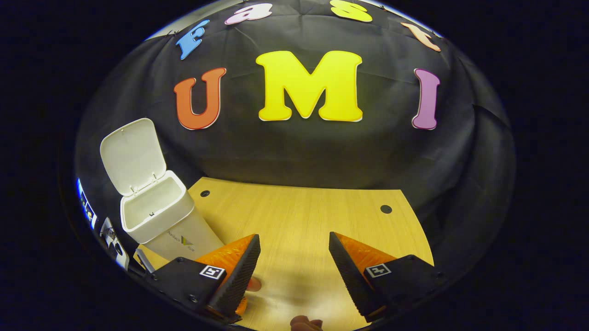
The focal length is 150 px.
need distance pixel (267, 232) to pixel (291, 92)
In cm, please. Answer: 53.5 cm.
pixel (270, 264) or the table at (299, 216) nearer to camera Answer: Pixel (270, 264).
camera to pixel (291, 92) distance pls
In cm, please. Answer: 43.3 cm.
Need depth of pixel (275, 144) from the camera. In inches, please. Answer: 21.5 in.
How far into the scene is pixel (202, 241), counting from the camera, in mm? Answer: 254 mm.
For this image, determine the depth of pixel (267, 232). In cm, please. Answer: 44.4 cm.
